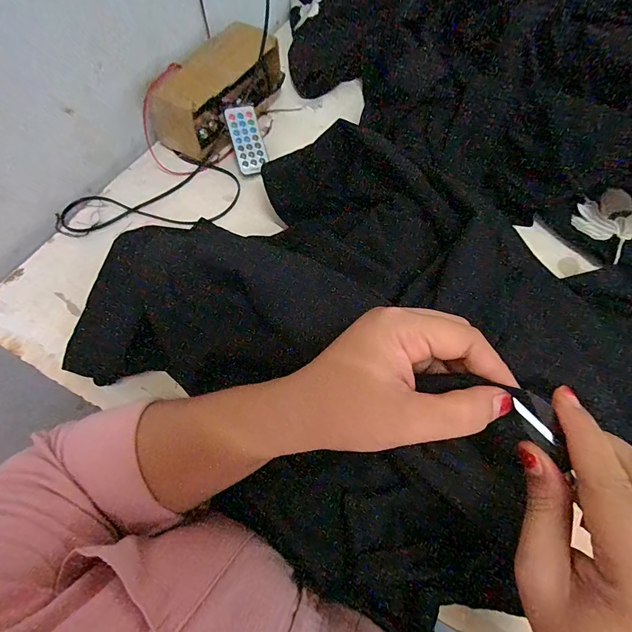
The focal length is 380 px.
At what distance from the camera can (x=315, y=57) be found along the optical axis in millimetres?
569

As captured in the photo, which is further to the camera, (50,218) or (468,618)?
(50,218)

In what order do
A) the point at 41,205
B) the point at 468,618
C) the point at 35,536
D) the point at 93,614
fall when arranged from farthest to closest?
the point at 41,205
the point at 468,618
the point at 35,536
the point at 93,614

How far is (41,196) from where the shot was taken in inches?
16.30

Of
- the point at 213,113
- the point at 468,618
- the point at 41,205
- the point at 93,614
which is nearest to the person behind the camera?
the point at 93,614

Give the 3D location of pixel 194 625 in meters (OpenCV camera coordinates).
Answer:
(-0.060, 0.153, 0.187)

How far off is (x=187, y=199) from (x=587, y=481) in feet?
1.507

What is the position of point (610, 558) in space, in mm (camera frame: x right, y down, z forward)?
(113, 93, 145)

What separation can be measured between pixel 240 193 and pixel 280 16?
1.204ft

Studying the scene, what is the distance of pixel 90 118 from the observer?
1.386 ft

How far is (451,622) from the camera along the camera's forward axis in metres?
0.288

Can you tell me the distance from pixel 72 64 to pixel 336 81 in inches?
13.30

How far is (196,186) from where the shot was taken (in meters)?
0.469

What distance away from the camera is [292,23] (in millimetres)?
635

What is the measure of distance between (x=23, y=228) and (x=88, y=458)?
300mm

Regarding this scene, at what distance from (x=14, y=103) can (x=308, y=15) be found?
0.458 meters

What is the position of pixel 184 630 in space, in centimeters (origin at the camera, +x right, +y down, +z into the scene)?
(-6.4, 15.2, 18.2)

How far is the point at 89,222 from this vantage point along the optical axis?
1.415 feet

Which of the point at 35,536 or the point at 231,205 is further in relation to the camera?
the point at 231,205

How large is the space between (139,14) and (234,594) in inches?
21.75

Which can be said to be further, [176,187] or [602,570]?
[176,187]

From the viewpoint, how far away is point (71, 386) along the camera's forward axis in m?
0.366

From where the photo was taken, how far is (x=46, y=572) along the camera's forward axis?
0.196 meters
